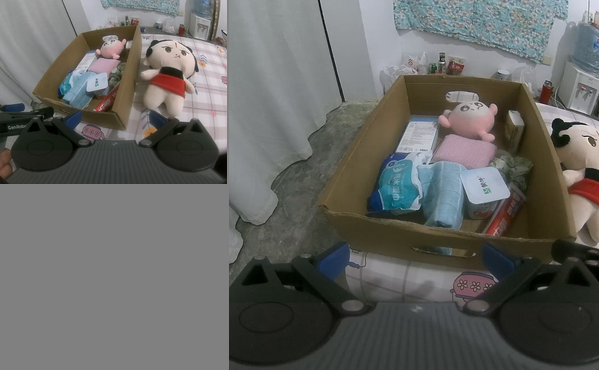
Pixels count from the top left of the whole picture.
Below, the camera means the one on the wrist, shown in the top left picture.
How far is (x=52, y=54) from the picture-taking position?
1.085m

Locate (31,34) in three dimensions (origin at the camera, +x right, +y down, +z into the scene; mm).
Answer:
(-876, -551, 752)

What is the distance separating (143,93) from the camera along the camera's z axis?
309 millimetres

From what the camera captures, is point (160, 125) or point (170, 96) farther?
point (170, 96)

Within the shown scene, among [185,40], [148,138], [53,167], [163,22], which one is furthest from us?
[163,22]

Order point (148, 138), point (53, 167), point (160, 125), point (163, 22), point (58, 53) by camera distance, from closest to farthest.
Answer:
1. point (53, 167)
2. point (148, 138)
3. point (160, 125)
4. point (58, 53)
5. point (163, 22)

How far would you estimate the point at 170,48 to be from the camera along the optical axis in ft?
0.794

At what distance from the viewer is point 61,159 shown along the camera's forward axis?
39mm

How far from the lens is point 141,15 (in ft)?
4.685

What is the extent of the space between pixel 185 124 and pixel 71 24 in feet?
5.489

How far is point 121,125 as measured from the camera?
0.707 feet

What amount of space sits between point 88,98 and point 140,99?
0.153 meters

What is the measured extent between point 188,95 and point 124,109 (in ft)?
0.692

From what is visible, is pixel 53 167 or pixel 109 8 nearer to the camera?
pixel 53 167

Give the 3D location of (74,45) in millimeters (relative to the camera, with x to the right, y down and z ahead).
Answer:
(-187, -193, 441)

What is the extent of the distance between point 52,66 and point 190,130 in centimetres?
42.1

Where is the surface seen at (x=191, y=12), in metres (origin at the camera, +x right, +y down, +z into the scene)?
(1.197, -1.165, 1.013)

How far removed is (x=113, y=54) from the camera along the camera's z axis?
402 millimetres

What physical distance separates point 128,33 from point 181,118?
1.275ft

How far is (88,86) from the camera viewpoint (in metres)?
0.293

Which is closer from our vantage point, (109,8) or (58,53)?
(58,53)

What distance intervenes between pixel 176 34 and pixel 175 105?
1527 millimetres

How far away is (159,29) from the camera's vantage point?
56.09 inches
